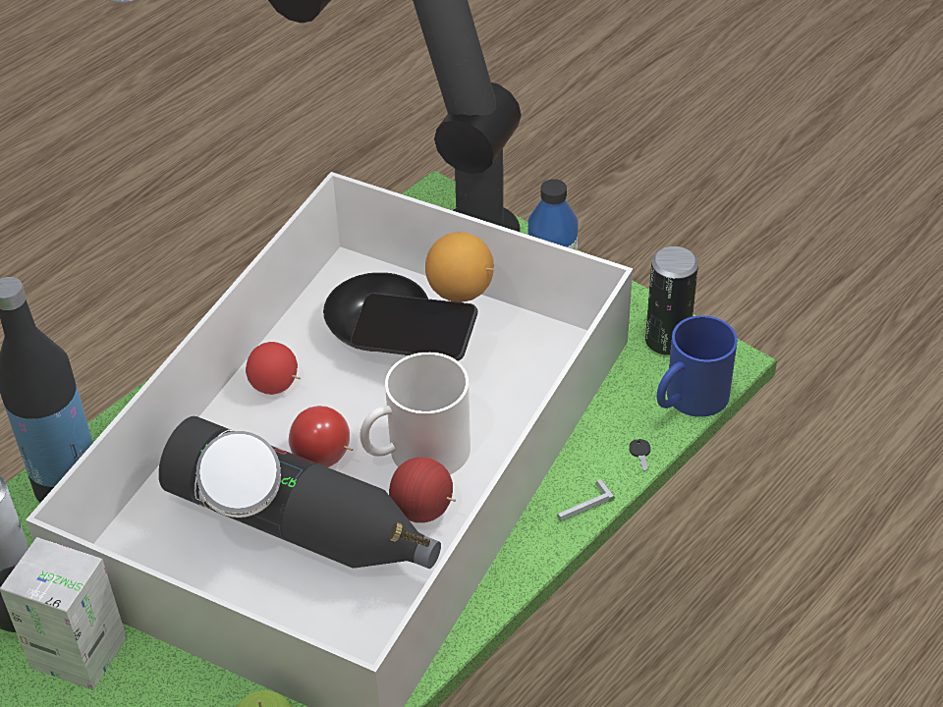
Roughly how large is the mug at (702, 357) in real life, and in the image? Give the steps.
Physical size ≈ 11.5 cm
Edge pixels: (687, 415), (714, 317)
Size in the image = √((714 − 687)² + (415 − 317)²) = 102 px
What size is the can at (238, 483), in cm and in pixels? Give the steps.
Physical size ≈ 8.7 cm
Edge pixels: (238, 431), (238, 516)
Size in the image = 516 − 431 = 85 px
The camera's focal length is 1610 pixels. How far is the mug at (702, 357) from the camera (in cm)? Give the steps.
Depth = focal length × physical size ÷ size in the image = 1610 × 11.5 ÷ 102 = 181.5 cm
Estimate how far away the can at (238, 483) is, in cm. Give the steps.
Depth = focal length × physical size ÷ size in the image = 1610 × 8.7 ÷ 85 = 164.8 cm
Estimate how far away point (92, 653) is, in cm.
158.0
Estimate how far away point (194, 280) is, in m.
2.954
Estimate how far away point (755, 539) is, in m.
2.517
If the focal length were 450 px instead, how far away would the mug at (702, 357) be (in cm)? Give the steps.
Depth = focal length × physical size ÷ size in the image = 450 × 11.5 ÷ 102 = 50.7 cm
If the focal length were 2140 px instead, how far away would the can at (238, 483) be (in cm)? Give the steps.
Depth = focal length × physical size ÷ size in the image = 2140 × 8.7 ÷ 85 = 219.0 cm
